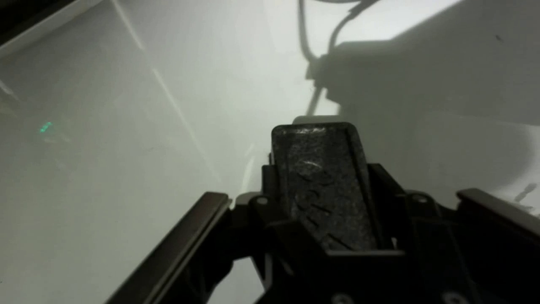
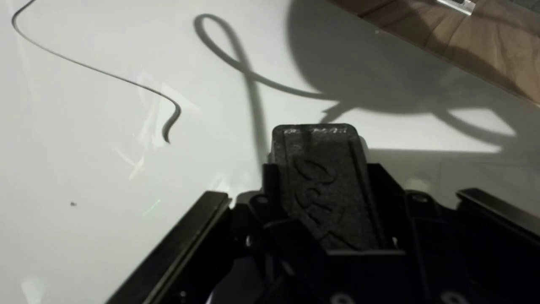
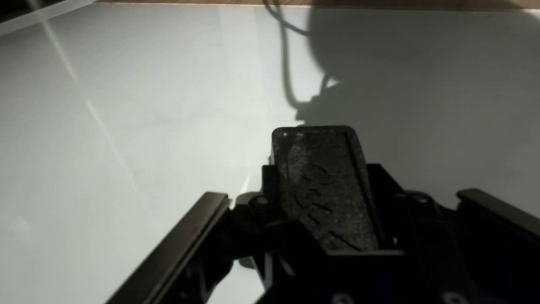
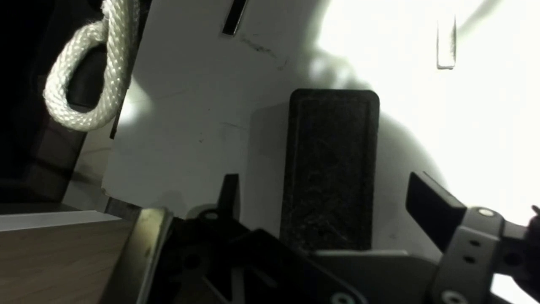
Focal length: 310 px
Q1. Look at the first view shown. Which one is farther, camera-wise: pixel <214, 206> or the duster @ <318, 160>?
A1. The duster @ <318, 160>.

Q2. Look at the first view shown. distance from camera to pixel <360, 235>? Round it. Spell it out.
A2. Five inches.

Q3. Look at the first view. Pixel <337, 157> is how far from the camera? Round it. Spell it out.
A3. Six inches.

